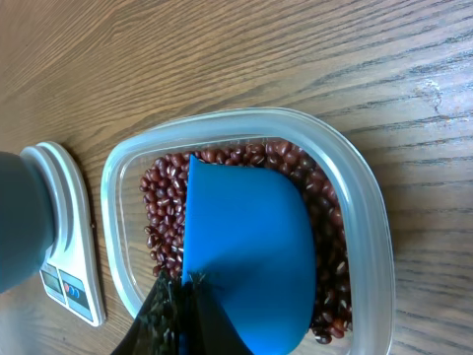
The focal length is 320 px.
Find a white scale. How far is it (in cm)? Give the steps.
Pixel: (69, 277)
Edge pixels: (48, 142), (77, 315)
Size in pixels = √((77 − 48)² + (315 − 142)²) = 175 px
Real size ≈ 21.9 cm
Distance from the camera = focal length × real size ÷ size in pixels = 320 × 21.9 ÷ 175 = 40.0 cm
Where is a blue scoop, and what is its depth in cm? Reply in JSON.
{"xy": [248, 241], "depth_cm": 11.4}
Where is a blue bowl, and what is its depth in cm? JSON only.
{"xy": [6, 211], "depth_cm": 30.0}
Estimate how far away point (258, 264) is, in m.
0.112
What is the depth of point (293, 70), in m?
0.182
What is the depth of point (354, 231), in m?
0.100
